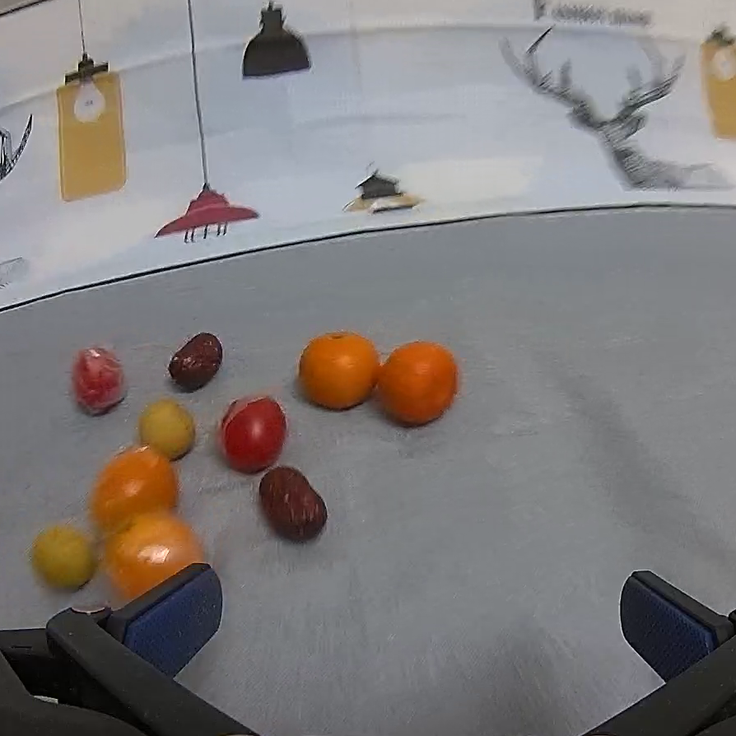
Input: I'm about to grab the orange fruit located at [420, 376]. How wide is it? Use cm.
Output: 3.6 cm
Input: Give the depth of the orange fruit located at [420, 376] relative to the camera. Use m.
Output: 0.265 m
